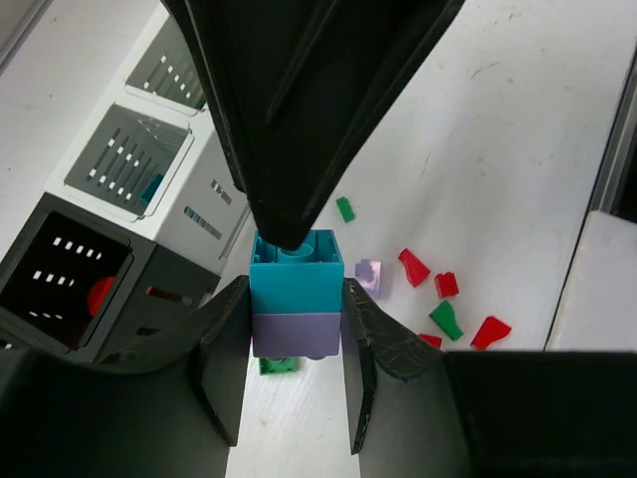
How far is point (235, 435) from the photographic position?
11.3cm

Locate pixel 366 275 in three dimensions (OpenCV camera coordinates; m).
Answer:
(0.049, 0.029, 0.347)

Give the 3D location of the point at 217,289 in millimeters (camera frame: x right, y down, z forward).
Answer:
(-94, 47, 392)

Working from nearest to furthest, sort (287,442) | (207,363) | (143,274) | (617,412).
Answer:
(617,412) → (207,363) → (143,274) → (287,442)

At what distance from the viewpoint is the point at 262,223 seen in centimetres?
10.5

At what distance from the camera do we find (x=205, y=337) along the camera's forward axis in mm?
87

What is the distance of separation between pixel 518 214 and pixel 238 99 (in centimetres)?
35.8

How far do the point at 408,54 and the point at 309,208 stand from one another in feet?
0.15

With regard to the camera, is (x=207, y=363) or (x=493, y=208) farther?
(x=493, y=208)

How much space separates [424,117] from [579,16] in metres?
0.21

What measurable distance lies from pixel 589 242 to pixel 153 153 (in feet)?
1.37

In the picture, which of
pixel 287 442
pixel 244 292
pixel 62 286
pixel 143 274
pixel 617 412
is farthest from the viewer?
pixel 287 442

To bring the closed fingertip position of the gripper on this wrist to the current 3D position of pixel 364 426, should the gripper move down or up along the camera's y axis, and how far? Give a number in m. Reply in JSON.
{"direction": "down", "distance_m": 0.022}

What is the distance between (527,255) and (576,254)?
4.3 cm

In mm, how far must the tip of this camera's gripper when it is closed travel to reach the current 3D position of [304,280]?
19

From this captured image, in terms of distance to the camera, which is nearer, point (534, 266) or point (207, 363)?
point (207, 363)

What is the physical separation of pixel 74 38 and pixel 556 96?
0.58 metres

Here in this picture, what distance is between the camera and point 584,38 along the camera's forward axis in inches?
16.42

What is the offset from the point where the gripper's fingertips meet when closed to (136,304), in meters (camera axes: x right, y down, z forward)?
(-0.117, 0.026, 0.124)

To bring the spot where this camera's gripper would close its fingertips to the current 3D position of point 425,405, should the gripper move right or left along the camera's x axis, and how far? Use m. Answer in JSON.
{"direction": "right", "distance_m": 0.019}

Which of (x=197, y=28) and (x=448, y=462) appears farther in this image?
(x=197, y=28)

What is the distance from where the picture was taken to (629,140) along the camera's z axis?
0.38 m

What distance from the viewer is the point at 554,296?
1.156ft

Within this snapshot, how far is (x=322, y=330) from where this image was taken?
0.14 m

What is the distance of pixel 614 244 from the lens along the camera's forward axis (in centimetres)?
35.4

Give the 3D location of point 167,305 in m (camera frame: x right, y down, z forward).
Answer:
(-0.116, 0.050, 0.315)

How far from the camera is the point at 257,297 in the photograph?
132 mm
